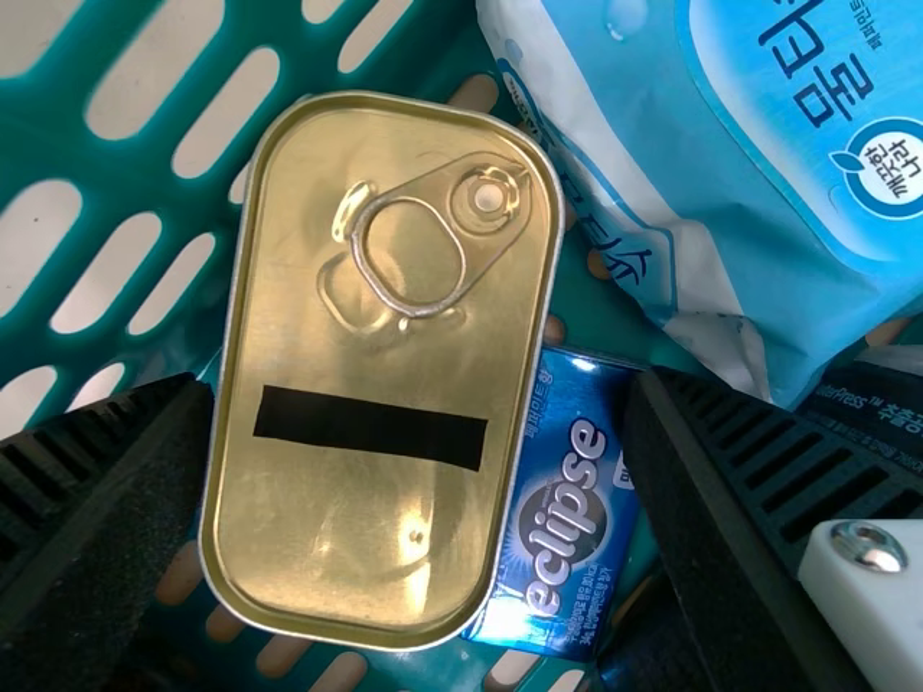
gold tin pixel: (380, 381)
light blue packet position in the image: (734, 189)
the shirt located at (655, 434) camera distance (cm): not found
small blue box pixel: (558, 521)
